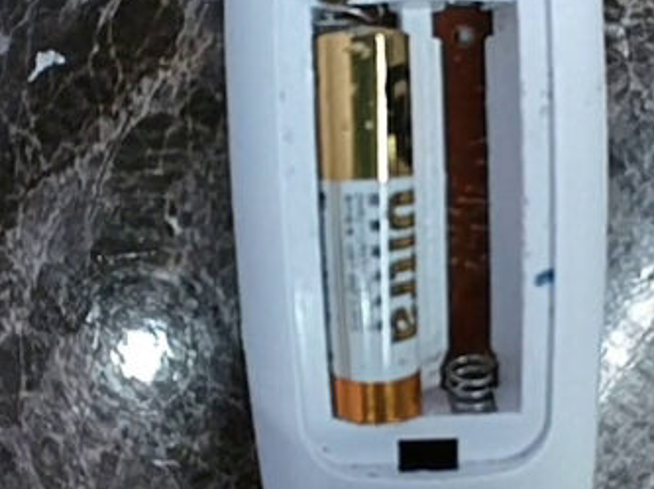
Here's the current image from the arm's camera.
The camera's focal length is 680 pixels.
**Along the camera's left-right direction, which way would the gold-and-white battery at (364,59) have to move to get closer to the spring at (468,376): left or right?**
Right.

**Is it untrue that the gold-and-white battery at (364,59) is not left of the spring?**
Yes.

